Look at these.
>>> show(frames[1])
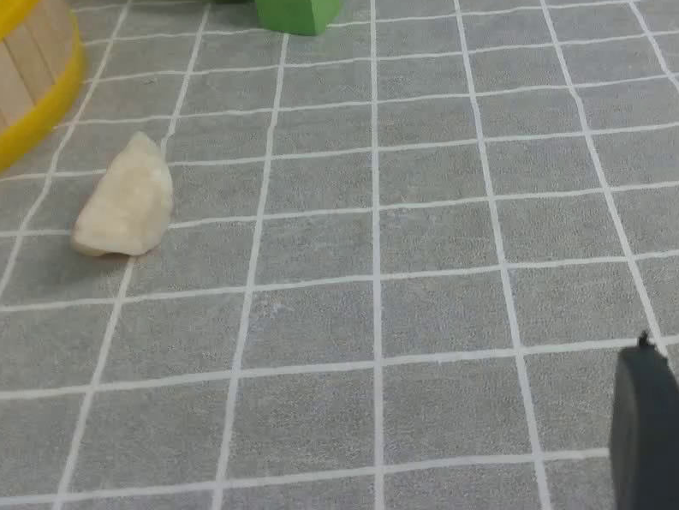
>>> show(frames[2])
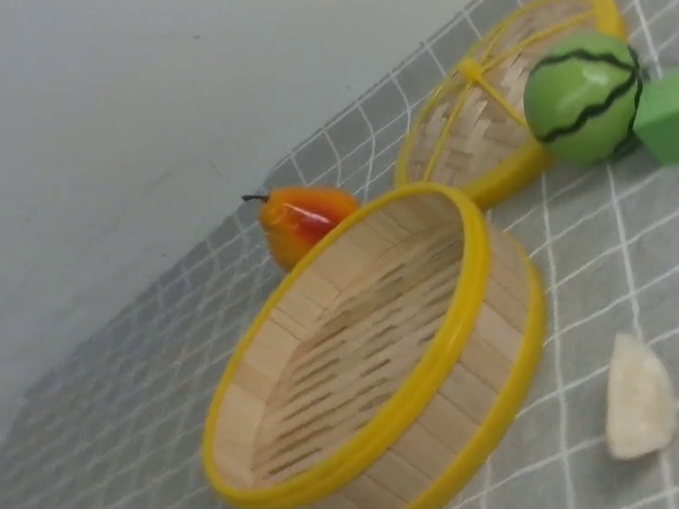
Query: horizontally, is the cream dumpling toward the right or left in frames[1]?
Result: left
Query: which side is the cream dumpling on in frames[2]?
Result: right
